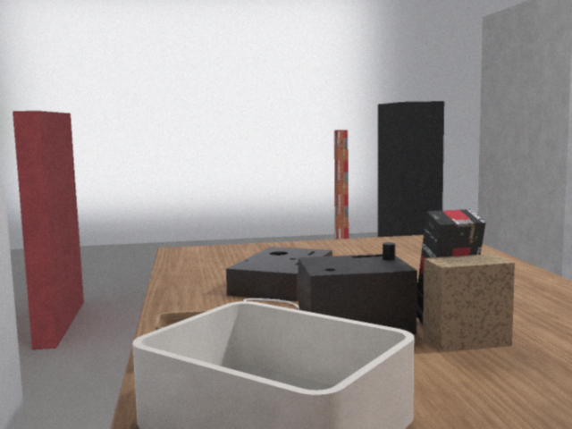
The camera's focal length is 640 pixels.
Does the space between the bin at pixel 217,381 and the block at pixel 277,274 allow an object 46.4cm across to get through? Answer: Nope.
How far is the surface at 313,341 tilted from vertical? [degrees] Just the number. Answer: 0
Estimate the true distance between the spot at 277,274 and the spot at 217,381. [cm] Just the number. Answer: 44.2
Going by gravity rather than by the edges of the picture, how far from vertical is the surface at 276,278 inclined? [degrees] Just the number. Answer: 0
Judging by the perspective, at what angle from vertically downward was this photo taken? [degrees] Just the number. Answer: 82
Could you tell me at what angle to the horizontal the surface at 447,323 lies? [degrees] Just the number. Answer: 90
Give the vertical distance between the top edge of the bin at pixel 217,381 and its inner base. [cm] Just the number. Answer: 6.6
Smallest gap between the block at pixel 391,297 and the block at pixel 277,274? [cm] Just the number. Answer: 6.6
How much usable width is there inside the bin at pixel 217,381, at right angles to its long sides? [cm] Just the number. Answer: 14.5
